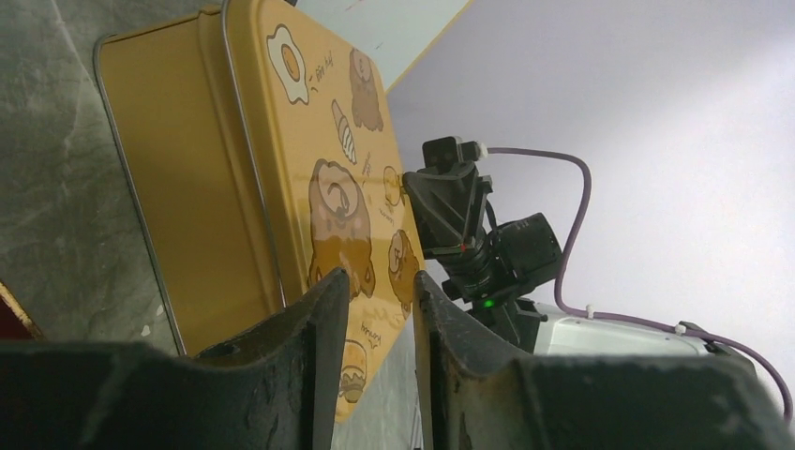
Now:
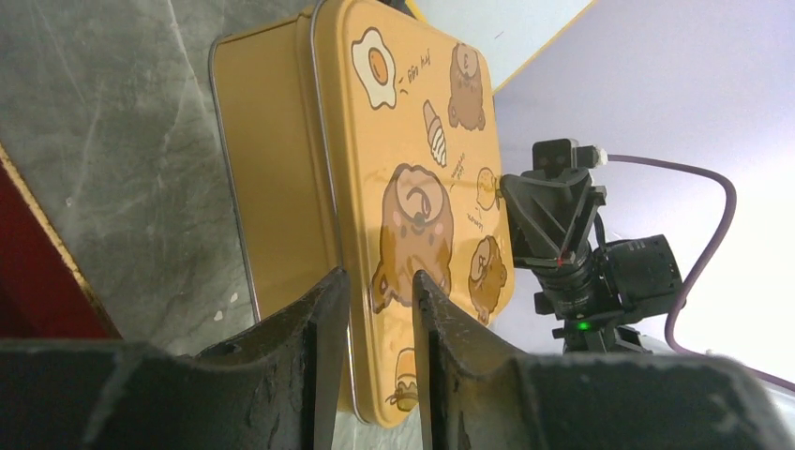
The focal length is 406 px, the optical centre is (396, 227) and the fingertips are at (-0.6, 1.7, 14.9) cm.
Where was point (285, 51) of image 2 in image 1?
[188, 48]
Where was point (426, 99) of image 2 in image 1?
[333, 99]
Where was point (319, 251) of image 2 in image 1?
[243, 254]
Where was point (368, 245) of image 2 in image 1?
[302, 238]
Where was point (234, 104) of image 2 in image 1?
[129, 107]
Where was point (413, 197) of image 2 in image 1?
[333, 192]
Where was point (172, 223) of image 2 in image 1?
[84, 234]
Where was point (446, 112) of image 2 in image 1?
[351, 113]
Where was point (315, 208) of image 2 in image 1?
[236, 209]
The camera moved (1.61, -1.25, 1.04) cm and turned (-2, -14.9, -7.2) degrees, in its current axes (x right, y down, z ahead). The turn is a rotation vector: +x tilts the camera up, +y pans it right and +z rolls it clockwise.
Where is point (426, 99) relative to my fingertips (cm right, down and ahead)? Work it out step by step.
Match in image 1: (333, 99)
Lens distortion: small
Without the rotation = (333, 99) rotated by (2, 14.9, 7.2) degrees = (457, 83)
Disparity in x = 457 - 426 = 31 px
Pixels from centre = 457 - 396 = 61 px
Depth = (focal length × move right - pixels from centre × move ahead) / disparity = (406 × 1.61 - 61 × 1.04) / 31 = (653.66 - 63.44) / 31 = 590.22 / 31 = 19.0 cm
Right of the camera = (x - centre x) × depth / focal length = (426 - 396) × 19.0 / 406 = 1.4 cm
Down from the camera = (y - centre y) × depth / focal length = (99 - 227) × 19.0 / 406 = -6.0 cm
Offset = (right, down, depth) - fingertips = (1.4, -6.0, 19.0) - (-0.6, 1.7, 14.9) = (2.0, -7.7, 4.1) cm
Would the fingertips close on that exact spot? no
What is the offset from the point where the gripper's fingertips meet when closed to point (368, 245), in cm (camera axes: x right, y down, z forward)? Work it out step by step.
Match in image 1: (302, 238)
Lens distortion: small
Without the rotation = (302, 238) rotated by (2, 14.9, 7.2) degrees = (409, 219)
Disparity in x = 409 - 368 = 41 px
Pixels from centre = 409 - 396 = 13 px
Depth = (focal length × move right - pixels from centre × move ahead) / disparity = (406 × 1.61 - 13 × 1.04) / 41 = (653.66 - 13.52) / 41 = 640.14 / 41 = 15.6 cm
Right of the camera = (x - centre x) × depth / focal length = (368 - 396) × 15.6 / 406 = -1.1 cm
Down from the camera = (y - centre y) × depth / focal length = (245 - 227) × 15.6 / 406 = 0.7 cm
Offset = (right, down, depth) - fingertips = (-1.1, 0.7, 15.6) - (-0.6, 1.7, 14.9) = (-0.5, -1.0, 0.7) cm
Would the fingertips close on that exact spot? maybe
